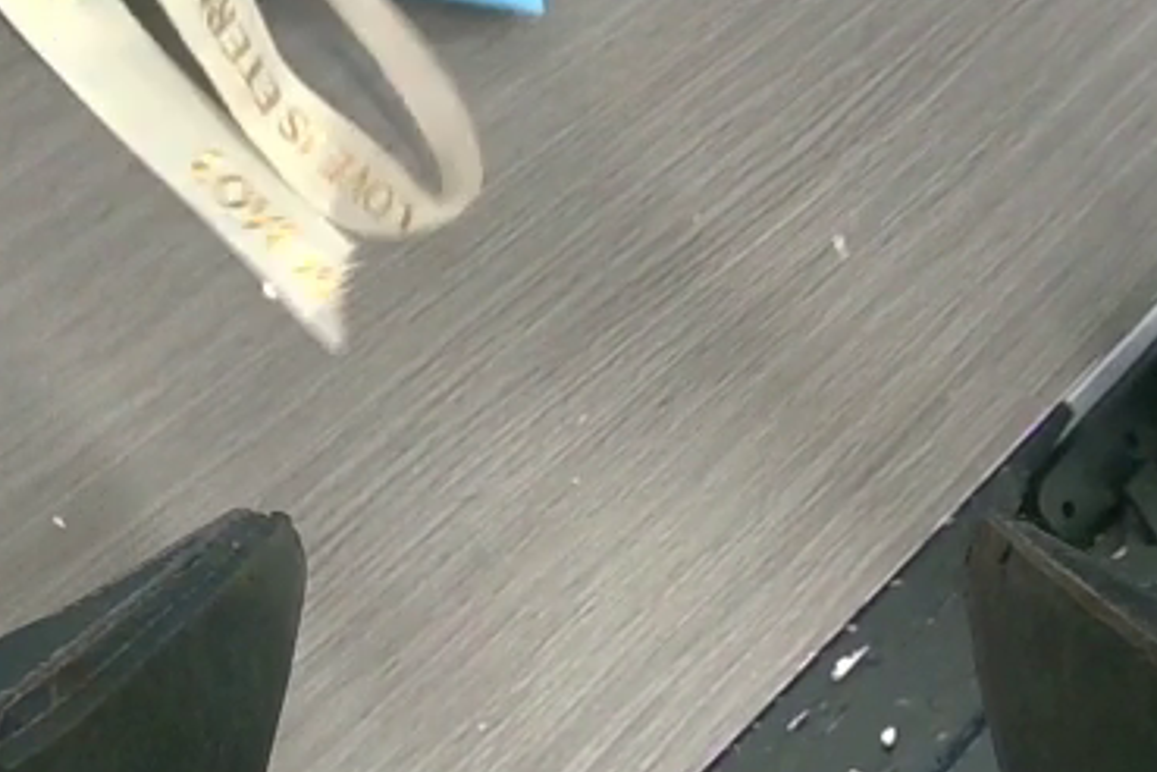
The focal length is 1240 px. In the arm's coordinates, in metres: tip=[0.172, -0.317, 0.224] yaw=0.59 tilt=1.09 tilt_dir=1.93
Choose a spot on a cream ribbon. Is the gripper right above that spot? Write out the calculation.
Cream ribbon: pixel (274, 171)
Where the gripper would land: (333, 581)
Error right in the image ≈ -0.021 m
Error up in the image ≈ 0.112 m
Image right, in the arm's axes = (cos(yaw), sin(yaw)) = (cos(0.59), sin(0.59)) = (0.831, 0.556)
Image up, in the arm's axes = (-sin(yaw), cos(yaw)) = (-0.556, 0.831)
Move = error right × image right + error up × image up = -0.021 × (0.831, 0.556) + 0.112 × (-0.556, 0.831) = (-0.080, 0.081) m
Goal = tip + move = (0.172, -0.317) + (-0.080, 0.081) = (0.092, -0.236) m
Distance to move = √((-0.080)² + 0.081²) = 0.114 m
Lined up (within 0.02 m)? 0.114 ≥ 0.02, so no
